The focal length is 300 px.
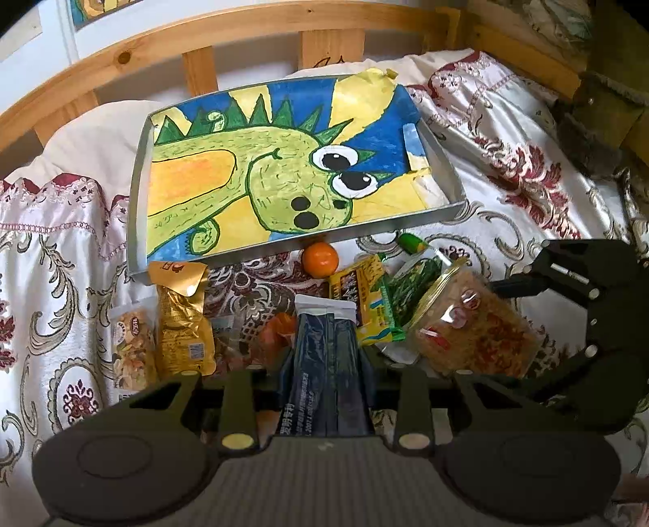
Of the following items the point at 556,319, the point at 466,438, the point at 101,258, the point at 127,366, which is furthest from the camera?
the point at 101,258

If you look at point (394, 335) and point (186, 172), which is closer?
point (394, 335)

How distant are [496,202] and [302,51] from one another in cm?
37.9

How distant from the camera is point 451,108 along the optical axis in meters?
0.359

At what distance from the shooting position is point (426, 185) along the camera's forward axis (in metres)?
0.324

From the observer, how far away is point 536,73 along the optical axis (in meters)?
0.348

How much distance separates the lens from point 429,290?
8.79 inches

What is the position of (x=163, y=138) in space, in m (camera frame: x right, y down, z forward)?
(-0.226, -0.199, 0.339)

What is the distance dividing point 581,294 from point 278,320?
20.8 cm

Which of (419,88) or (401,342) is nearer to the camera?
(401,342)

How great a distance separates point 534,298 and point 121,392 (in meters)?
0.372

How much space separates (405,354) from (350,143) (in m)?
0.264

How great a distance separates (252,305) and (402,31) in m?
0.576

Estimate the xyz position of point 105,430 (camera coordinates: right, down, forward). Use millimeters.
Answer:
(-54, 36, 52)

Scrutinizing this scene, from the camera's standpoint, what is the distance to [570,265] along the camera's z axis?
162mm

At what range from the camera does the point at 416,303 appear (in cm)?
22.5

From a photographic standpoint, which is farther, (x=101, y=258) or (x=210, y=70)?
(x=210, y=70)

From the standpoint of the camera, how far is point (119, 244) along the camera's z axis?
0.285 metres

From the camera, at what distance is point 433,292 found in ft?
0.710

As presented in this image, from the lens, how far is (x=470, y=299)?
20.8 cm

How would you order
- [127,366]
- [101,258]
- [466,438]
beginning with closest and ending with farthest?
1. [466,438]
2. [127,366]
3. [101,258]

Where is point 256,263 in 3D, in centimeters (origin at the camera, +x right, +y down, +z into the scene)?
(-6.9, -1.8, 28.9)
